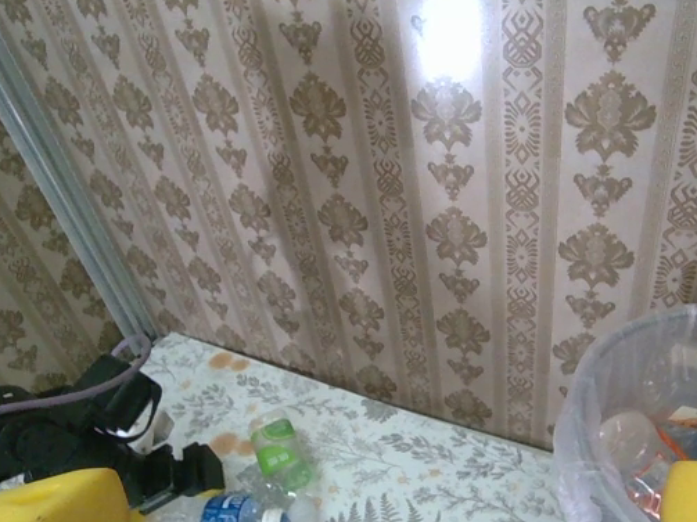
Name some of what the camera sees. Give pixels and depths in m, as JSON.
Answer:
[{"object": "bin", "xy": [694, 425], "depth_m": 0.396}]

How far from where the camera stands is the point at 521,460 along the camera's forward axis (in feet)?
2.15

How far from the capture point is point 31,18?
716 millimetres

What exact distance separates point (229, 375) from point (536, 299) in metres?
0.53

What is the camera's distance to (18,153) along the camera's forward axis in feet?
2.72

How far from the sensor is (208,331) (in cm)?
95.3

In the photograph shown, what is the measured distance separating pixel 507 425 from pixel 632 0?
515 mm

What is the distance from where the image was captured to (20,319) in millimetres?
863

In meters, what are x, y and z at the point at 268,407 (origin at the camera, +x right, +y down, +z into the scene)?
(-0.120, 0.221, 0.814)

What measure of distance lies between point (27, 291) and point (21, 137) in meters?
0.23

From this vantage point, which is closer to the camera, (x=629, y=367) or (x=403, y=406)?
(x=629, y=367)

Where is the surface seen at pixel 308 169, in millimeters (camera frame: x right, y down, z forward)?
(-45, -103, 623)

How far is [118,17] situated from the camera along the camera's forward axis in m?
0.64

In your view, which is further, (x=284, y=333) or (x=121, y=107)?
(x=284, y=333)

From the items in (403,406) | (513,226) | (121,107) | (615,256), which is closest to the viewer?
(615,256)

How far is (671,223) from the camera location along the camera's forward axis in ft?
1.46

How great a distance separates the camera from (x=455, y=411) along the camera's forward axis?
73.3cm

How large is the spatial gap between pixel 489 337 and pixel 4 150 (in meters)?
0.73
